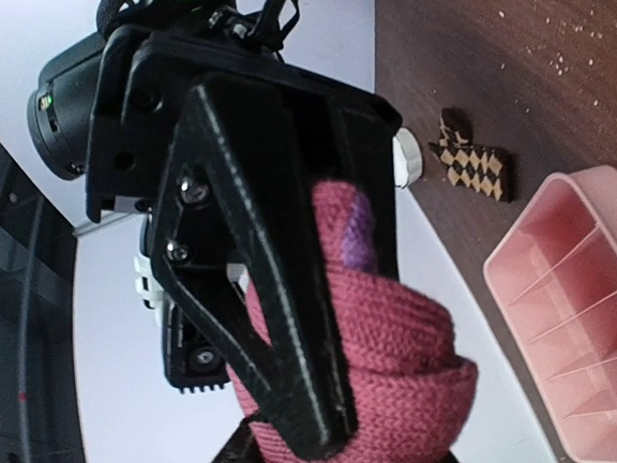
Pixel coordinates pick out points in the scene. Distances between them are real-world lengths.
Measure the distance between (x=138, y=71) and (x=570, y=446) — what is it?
1.779 ft

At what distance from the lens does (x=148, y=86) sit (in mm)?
73

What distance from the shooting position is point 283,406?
62mm

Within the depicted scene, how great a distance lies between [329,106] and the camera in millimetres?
89

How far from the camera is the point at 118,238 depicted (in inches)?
36.28

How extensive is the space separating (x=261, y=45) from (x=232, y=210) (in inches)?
3.48

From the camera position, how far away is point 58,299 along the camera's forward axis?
2.656m

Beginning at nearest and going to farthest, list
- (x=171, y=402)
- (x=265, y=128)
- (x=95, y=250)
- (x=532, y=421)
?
(x=265, y=128), (x=532, y=421), (x=171, y=402), (x=95, y=250)

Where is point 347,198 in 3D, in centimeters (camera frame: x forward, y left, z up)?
(6.7, -0.7, 0.6)

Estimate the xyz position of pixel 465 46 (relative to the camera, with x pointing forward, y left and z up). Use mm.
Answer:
(440, -222, 268)

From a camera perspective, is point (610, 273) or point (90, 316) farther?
point (90, 316)

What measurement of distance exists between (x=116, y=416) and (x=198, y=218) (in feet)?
2.696

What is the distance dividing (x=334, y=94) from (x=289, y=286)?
58 millimetres

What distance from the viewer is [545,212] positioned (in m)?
0.342

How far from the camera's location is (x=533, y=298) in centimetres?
42.5

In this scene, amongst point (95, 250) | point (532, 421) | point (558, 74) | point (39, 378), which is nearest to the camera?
point (558, 74)

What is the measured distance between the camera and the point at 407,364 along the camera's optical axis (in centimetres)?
5.5

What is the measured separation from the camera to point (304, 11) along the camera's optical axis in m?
0.694

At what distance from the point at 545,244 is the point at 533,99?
6.85 inches

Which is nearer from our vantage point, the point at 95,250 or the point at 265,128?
the point at 265,128

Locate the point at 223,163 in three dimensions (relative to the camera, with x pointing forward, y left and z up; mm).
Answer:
(68, 17, 13)

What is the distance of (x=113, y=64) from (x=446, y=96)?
577 millimetres

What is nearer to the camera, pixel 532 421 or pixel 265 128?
pixel 265 128
